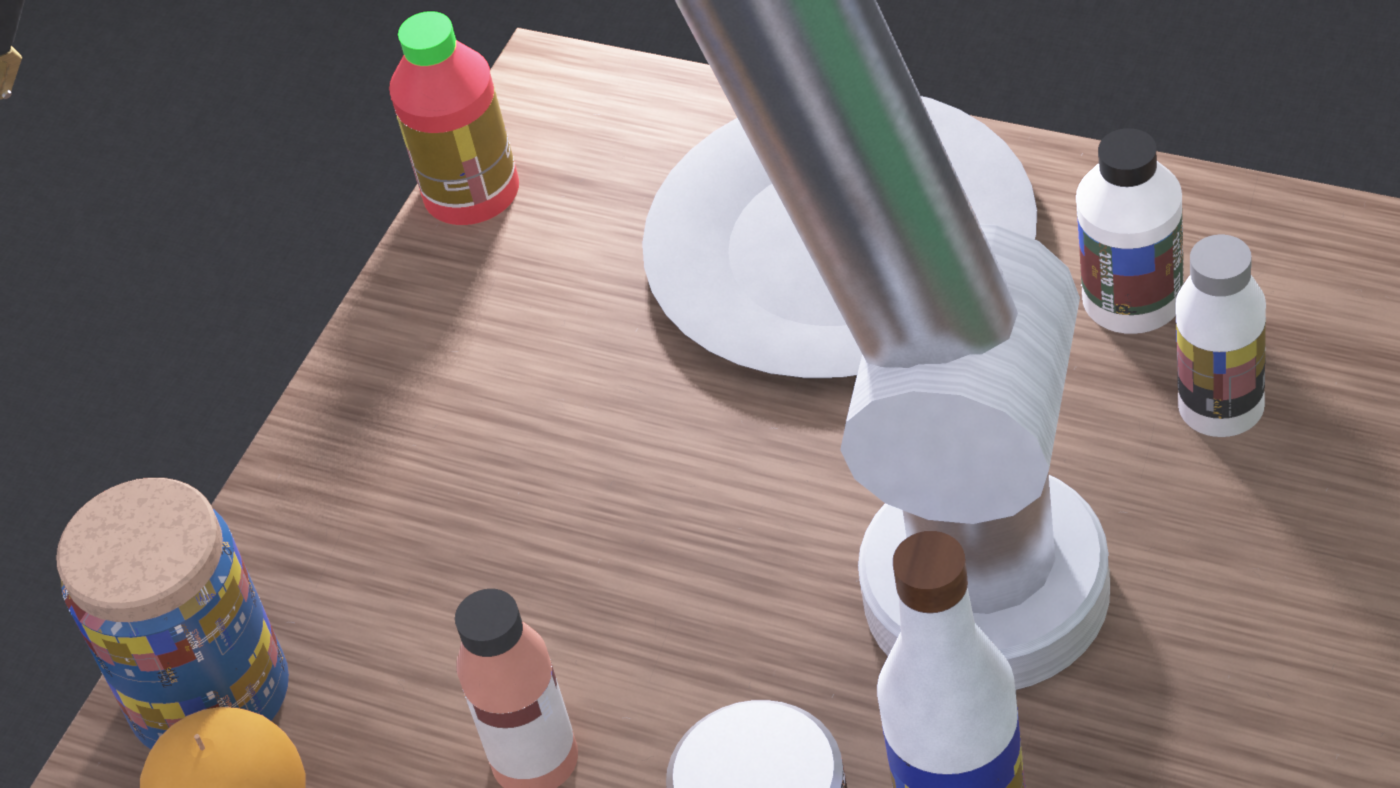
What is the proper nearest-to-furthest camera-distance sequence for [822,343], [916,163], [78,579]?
1. [916,163]
2. [78,579]
3. [822,343]

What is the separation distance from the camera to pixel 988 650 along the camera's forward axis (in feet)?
4.02

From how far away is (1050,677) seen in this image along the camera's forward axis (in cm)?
140.9

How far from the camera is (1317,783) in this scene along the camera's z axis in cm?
134.9

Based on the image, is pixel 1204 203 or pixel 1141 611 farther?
pixel 1204 203

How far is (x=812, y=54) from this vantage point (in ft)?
3.73

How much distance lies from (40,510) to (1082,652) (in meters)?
1.64

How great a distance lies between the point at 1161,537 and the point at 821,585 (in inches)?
6.88

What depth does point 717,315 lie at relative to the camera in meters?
1.58

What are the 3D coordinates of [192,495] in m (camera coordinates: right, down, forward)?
(-0.246, 0.049, 1.387)

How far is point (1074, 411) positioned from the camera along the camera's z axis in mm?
1515

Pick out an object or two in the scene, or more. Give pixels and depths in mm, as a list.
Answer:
- bottle (513, 693): 1343 mm

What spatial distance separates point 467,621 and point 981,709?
0.831ft

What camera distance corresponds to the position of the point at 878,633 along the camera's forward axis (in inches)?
55.91

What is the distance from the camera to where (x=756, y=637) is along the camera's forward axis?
1.45 meters

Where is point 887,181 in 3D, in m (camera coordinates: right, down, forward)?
(0.078, -0.088, 1.187)

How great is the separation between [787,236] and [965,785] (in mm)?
456

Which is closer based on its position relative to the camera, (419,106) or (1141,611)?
(1141,611)
